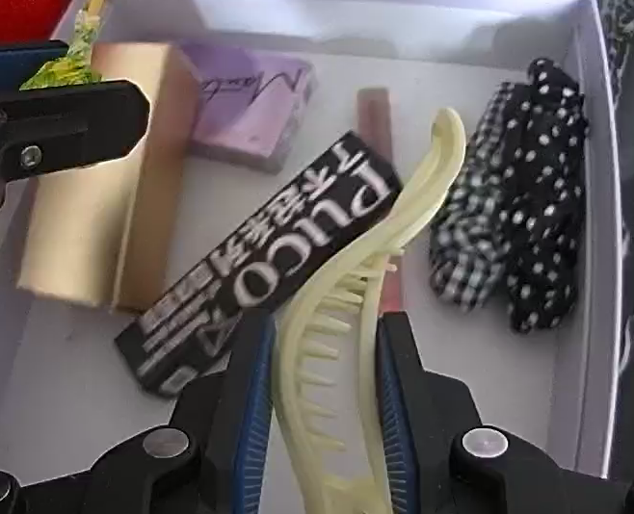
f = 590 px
(1) Work out whether the open box at [603, 190] or the cream hair clip at [367, 324] is the more distant one.
Solution: The open box.
(2) depth of the spot at [414, 318]
Measure in m.
Solution: Roughly 0.215 m.
(3) Say the depth of the spot at [626, 245]. Measure in m.
Solution: Roughly 0.215 m.
(4) Which one is closer to the lens, the spot at [43, 168] or the spot at [602, 151], in this image?
Solution: The spot at [43, 168].
(5) Can you measure the cream hair clip at [367, 324] to the open box at [603, 190]? Measure in m.
Solution: Roughly 0.106 m.
(6) Is the spot at [217, 154] set back farther from the camera than the spot at [202, 350]? Return a boolean.
Solution: True
(7) Estimate the real-world distance between the spot at [626, 245] and the spot at [602, 151]. Measure in m.
Solution: Roughly 0.058 m.
